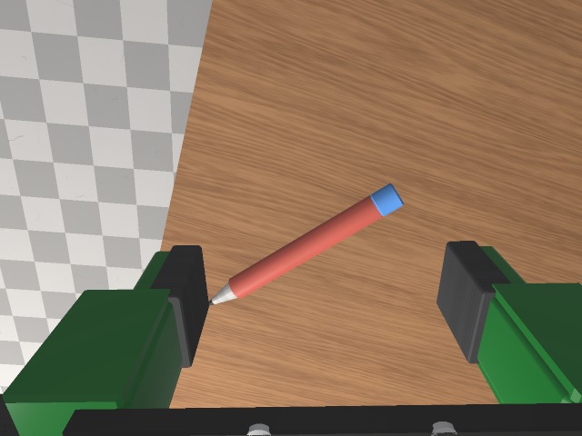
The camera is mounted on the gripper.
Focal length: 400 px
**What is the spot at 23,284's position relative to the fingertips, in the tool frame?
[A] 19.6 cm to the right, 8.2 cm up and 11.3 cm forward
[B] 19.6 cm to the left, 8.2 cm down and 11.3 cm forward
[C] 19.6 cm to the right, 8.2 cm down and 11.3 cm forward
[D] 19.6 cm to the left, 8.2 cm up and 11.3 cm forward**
[B] 19.6 cm to the left, 8.2 cm down and 11.3 cm forward

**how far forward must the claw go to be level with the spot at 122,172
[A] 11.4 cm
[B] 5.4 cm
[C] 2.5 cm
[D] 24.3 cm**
[A] 11.4 cm

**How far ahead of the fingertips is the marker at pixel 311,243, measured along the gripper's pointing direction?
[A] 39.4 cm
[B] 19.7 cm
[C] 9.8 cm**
[C] 9.8 cm

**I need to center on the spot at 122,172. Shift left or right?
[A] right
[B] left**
[B] left

